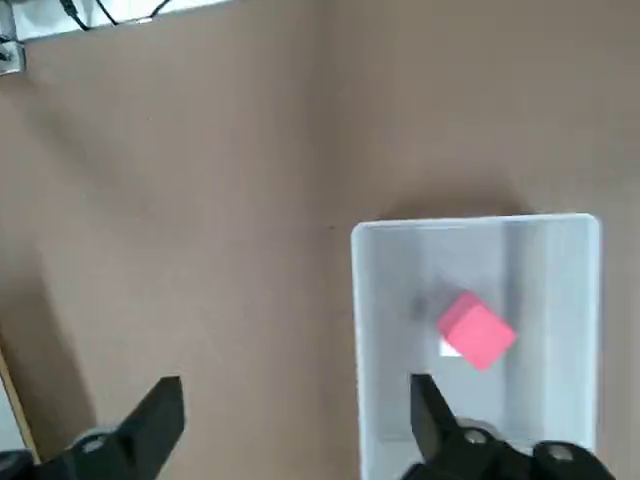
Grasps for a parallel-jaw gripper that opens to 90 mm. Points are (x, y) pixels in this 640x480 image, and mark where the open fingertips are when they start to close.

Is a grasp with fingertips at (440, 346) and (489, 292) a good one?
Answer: Yes

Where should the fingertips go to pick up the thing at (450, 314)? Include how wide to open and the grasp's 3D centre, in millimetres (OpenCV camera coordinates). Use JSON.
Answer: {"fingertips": [[447, 350], [501, 307]], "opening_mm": 81, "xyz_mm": [180, 103, 455]}

